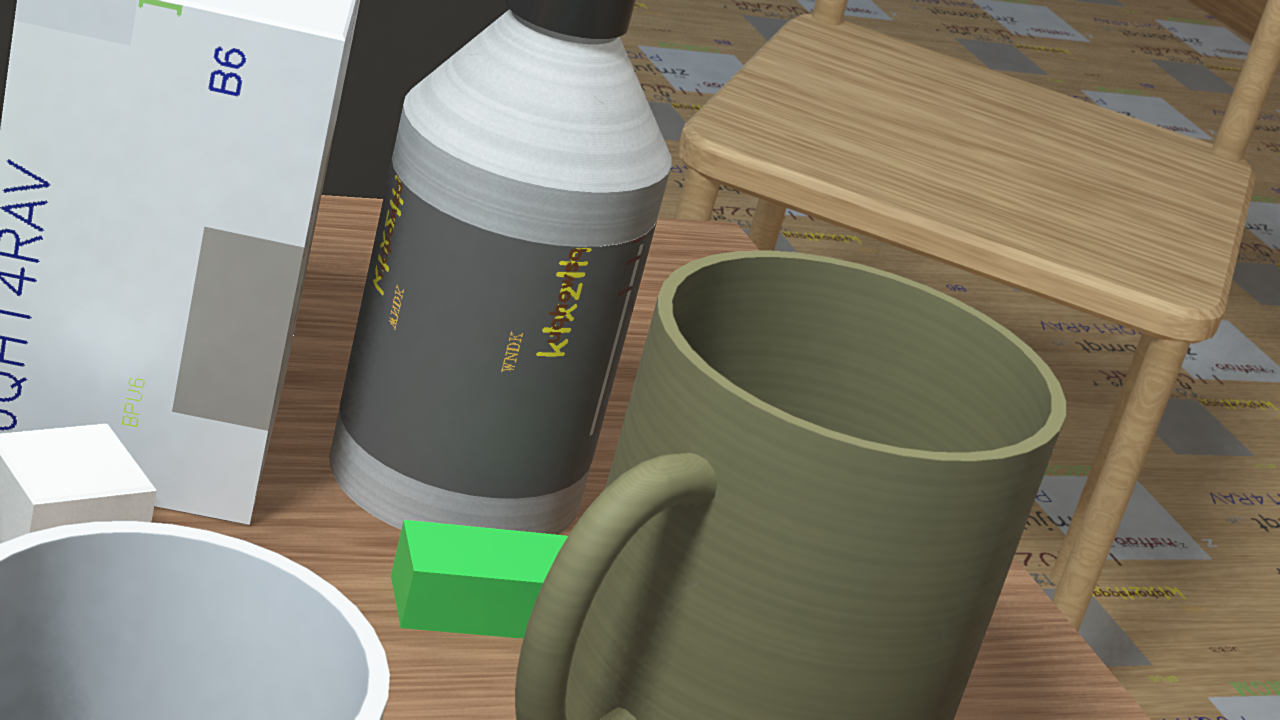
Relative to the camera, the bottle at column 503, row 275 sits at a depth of 22.0 in.
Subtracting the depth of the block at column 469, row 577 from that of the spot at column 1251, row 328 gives 97.2 in.
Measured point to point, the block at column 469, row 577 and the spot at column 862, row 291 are 4.4 in apart.
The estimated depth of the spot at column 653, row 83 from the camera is 129.3 in.
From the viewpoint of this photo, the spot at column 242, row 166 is 21.0 in away.
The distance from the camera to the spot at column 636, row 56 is 132.5 in.
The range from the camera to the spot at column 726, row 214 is 115.5 in.
